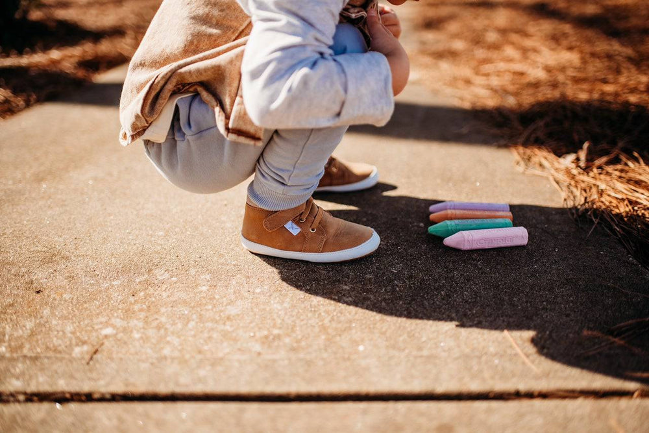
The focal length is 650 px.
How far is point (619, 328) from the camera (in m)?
0.62
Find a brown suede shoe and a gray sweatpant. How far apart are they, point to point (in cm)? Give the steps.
Brown suede shoe: at (306, 234), depth: about 69.2 cm
Gray sweatpant: at (239, 160), depth: about 64.0 cm
Difference across the image: about 9.9 cm
Depth difference = 69.2 - 64.0 = 5.2 cm
Total distance = sqrt(difference across the image^2 + depth difference^2) = sqrt(9.9^2 + 5.2^2) = 11.2 cm
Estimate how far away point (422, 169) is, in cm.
90.7
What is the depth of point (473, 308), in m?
0.64
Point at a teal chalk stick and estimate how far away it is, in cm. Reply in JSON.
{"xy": [466, 226], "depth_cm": 74.1}
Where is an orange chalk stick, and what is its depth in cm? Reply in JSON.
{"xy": [468, 215], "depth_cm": 76.3}
